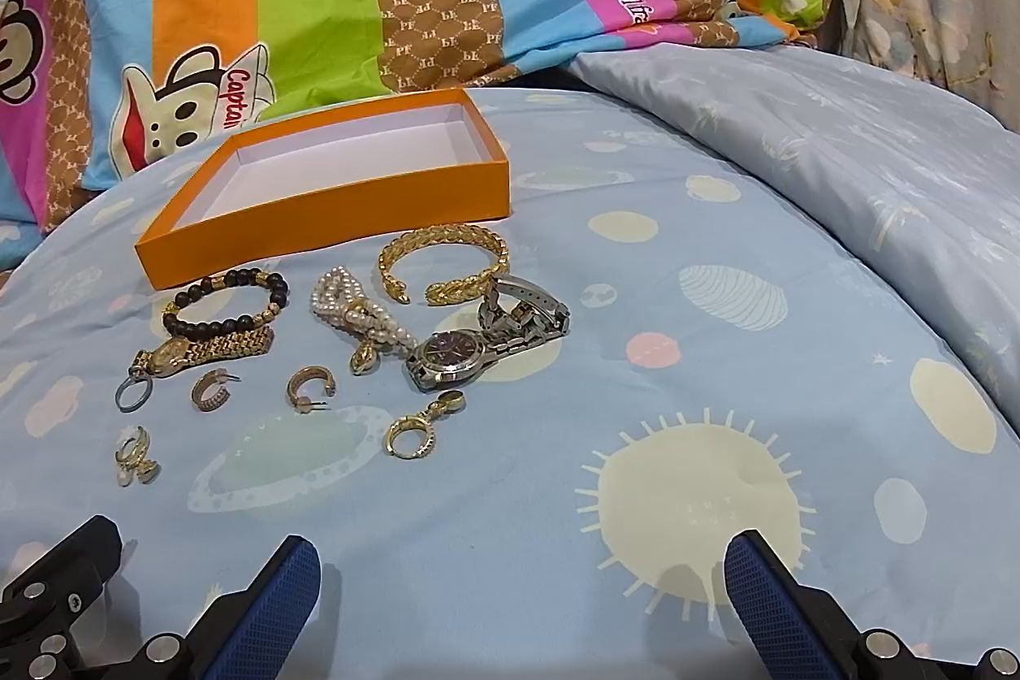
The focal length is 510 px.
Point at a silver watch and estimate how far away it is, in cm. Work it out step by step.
Location: (450, 359)
Endpoints: (406, 363), (550, 295)
Span in pixels = sqrt((550 - 406)^2 + (363 - 295)^2) = 159 px
Real span ≈ 5.8 cm
Depth = focal length * real span / span in pixels = 510 * 5.8 / 159 = 18.6 cm
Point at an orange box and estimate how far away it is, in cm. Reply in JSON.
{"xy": [405, 161], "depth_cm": 31.7}
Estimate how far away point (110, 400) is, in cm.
17.0
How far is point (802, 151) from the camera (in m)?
0.25
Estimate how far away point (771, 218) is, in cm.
25.3
